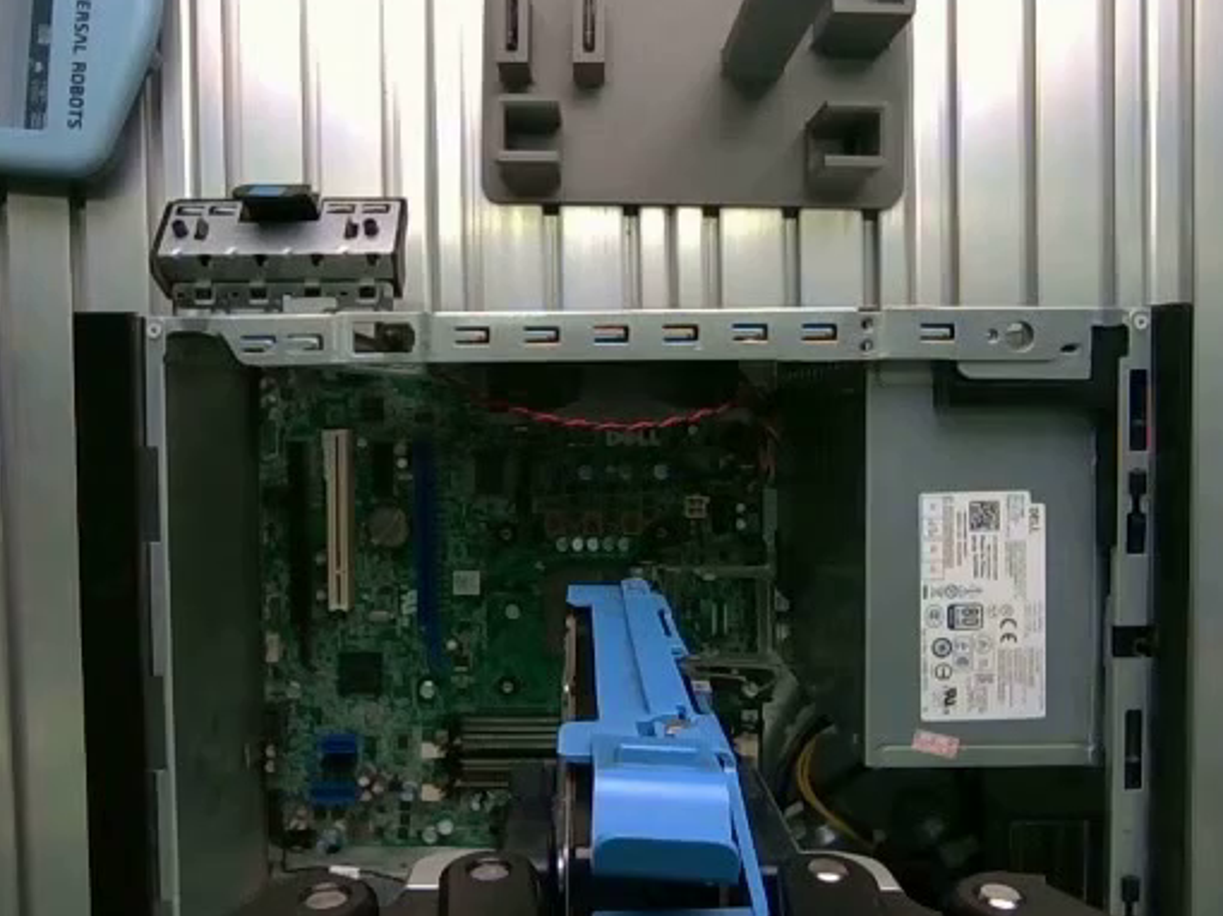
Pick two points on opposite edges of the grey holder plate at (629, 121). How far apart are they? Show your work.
Real size ≈ 19.6 cm
Opposite edges: (488, 25), (905, 30)
Size in the image = √((905 − 488)² + (30 − 25)²) = 417 px
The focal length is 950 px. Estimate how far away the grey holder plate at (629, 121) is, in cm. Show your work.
Distance from the camera = focal length × real size / size in the image = 950 × 19.6 / 417 = 44.7 cm
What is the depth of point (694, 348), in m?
0.301
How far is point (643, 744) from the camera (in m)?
0.134
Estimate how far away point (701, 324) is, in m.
0.301
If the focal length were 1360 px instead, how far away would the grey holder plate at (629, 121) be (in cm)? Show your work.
Distance from the camera = focal length × real size / size in the image = 1360 × 19.6 / 417 = 63.9 cm
